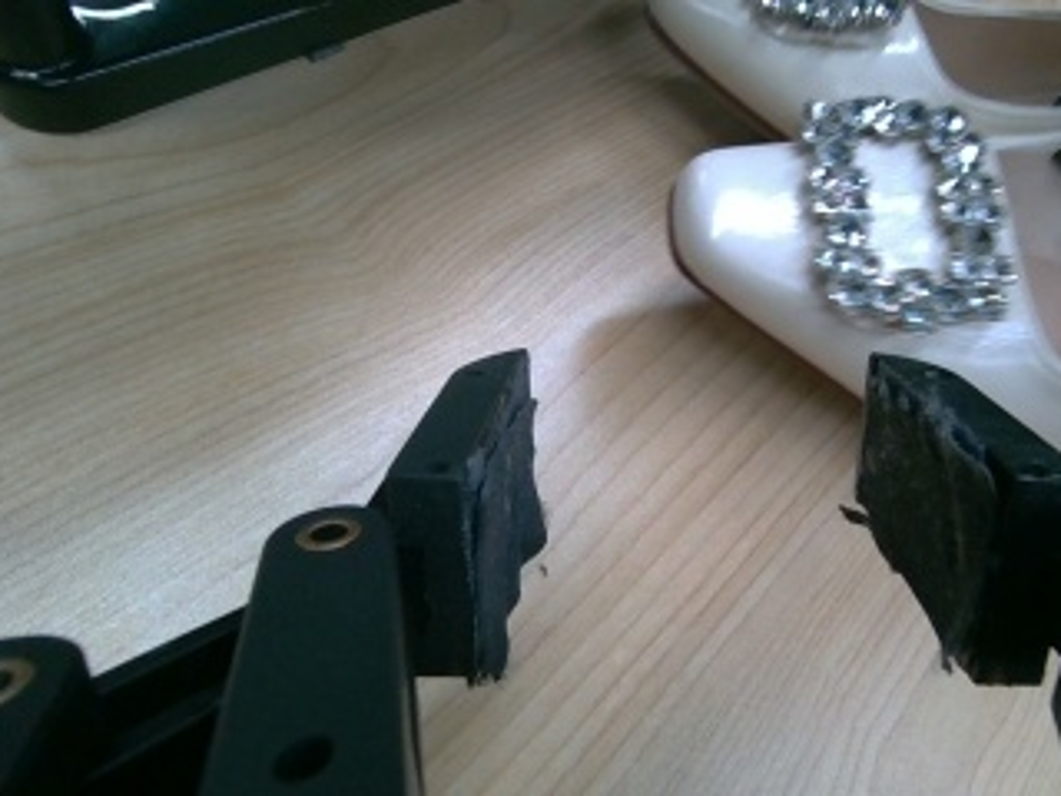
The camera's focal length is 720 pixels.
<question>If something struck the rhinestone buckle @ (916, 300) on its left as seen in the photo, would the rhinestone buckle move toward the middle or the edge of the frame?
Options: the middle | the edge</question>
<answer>the edge</answer>
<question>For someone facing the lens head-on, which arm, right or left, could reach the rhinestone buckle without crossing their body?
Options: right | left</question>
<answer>left</answer>
